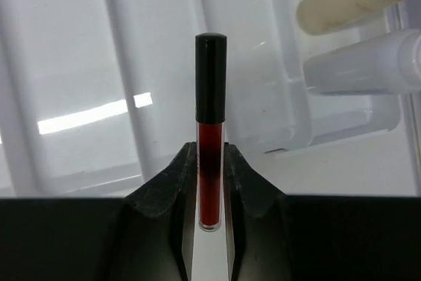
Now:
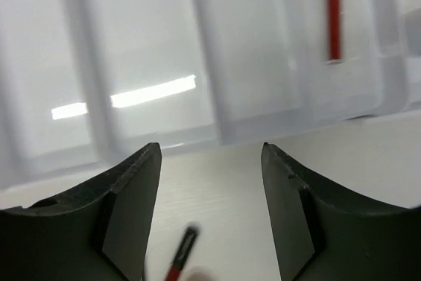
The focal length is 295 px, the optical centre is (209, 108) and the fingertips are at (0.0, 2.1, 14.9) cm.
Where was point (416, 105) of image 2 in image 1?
[319, 139]
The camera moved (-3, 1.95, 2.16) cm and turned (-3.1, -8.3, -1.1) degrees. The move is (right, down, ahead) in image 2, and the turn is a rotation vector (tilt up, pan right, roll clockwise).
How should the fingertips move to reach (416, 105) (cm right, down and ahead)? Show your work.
Same point in image 1: (319, 139)
Lens distortion: small
Without the rotation = (319, 139) rotated by (3.1, 8.3, 1.1) degrees = (370, 127)
Disparity in x = 370 - 416 = -46 px
Pixels from centre = 370 - 209 = 161 px
Depth = (focal length * move right - pixels from centre * move ahead) / disparity = (295 * (-3) - 161 * 2.16) / (-46) = (-885 - 347.76) / (-46) = -1232.76 / (-46) = 26.8 cm
Right of the camera ~ 19.1 cm
Down from the camera ~ -0.3 cm
Offset = (right, down, depth) - fingertips = (19.1, -0.3, 26.8) - (0.0, 2.1, 14.9) = (19.1, -2.4, 11.9) cm
Between the fingers? no
